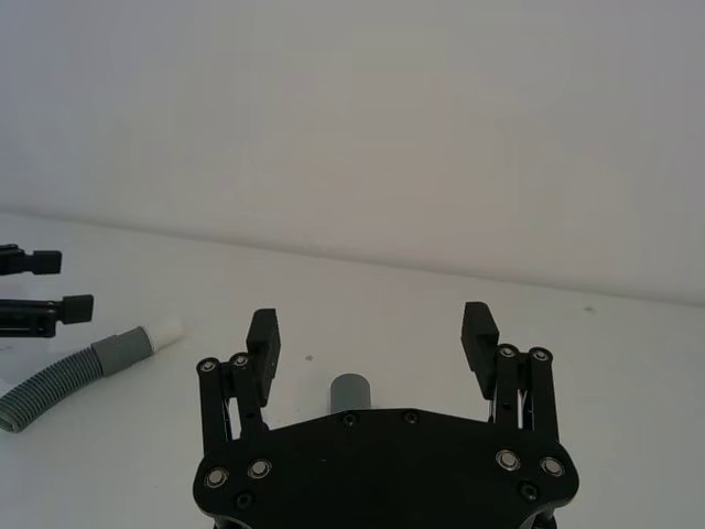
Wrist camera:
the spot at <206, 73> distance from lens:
41.7 centimetres.
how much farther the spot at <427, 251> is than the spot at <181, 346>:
10.2 centimetres.
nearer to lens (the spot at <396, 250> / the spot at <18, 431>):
The spot at <18, 431>.
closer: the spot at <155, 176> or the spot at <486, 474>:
The spot at <486, 474>.
